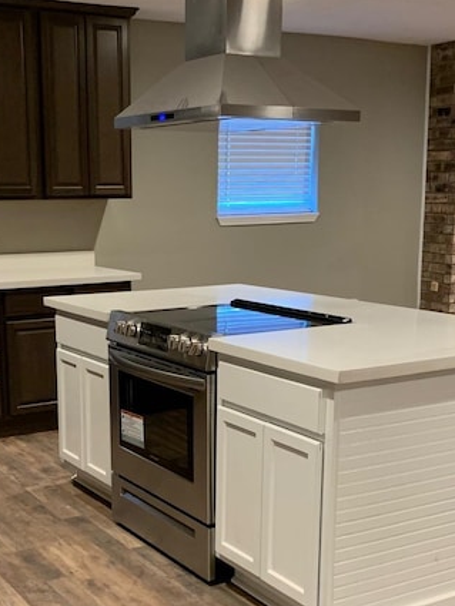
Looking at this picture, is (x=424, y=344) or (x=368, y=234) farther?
(x=368, y=234)

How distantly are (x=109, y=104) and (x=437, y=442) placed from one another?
335 centimetres

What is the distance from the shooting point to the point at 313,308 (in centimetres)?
364

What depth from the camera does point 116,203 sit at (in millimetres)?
5927

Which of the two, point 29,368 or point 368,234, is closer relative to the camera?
point 29,368

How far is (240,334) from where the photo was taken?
3.07 metres

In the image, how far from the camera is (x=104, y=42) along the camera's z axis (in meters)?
5.41

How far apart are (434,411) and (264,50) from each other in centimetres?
161

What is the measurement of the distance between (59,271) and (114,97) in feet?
3.48

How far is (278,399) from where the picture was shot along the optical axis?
8.99ft

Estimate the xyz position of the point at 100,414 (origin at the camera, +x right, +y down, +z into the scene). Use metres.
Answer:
(-0.54, 0.47, 3.85)

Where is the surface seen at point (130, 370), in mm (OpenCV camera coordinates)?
(-370, 256, 3492)

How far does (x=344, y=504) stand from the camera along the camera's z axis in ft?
8.59

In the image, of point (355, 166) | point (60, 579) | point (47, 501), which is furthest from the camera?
point (355, 166)

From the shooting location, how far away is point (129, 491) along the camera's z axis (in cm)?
361

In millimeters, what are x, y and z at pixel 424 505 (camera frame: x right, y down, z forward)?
(596, 615, 2799)

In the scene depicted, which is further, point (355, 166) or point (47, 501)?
point (355, 166)

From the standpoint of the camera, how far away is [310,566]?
266cm

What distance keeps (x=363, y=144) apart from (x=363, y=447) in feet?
15.4

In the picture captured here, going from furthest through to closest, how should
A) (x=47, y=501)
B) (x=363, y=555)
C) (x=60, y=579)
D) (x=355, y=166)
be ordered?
(x=355, y=166), (x=47, y=501), (x=60, y=579), (x=363, y=555)

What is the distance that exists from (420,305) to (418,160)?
1123mm

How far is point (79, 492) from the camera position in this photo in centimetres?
412

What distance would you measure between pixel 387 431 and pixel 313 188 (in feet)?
14.2
